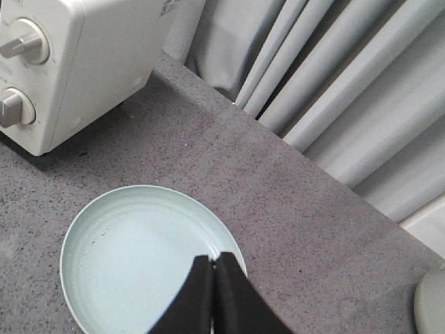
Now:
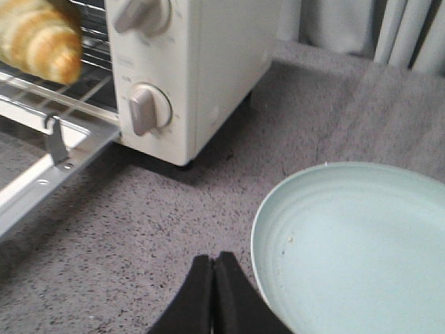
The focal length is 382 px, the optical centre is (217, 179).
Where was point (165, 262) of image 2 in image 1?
out of view
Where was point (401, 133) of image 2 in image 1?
[222, 171]
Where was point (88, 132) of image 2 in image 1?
out of view
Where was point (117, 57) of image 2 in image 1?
out of view
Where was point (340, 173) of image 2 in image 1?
[159, 193]
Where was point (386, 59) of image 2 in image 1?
[242, 106]
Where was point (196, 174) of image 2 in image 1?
[48, 162]
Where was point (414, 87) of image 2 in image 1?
[250, 136]
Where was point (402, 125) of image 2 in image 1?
[226, 165]
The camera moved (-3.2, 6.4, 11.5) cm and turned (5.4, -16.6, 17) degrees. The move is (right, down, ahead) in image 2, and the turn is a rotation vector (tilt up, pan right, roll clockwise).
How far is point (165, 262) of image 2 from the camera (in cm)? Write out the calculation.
Match in image 1: out of view, so can't triangulate
Depth ≈ 28.0 cm
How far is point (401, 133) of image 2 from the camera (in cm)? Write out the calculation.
Match in image 1: (222, 171)
Lens distortion: small
Without the rotation = (222, 171) rotated by (-5.4, 16.6, -17) degrees = (338, 189)
Disparity in x = 338 - 401 = -63 px
Pixels from centre = 338 - 217 = 121 px
Depth = (focal length × move right - pixels from centre × move ahead) / disparity = (382 × (-3.2) - 121 × 11.5) / (-63) = (-1222.4 - 1391.5) / (-63) = -2613.9 / (-63) = 41.5 cm
